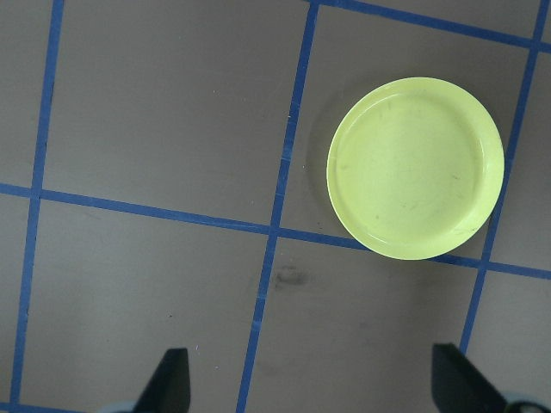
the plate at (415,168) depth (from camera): 41.9 cm
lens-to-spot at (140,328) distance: 42.7 cm
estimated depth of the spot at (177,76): 39.4 cm
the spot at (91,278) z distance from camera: 41.6 cm
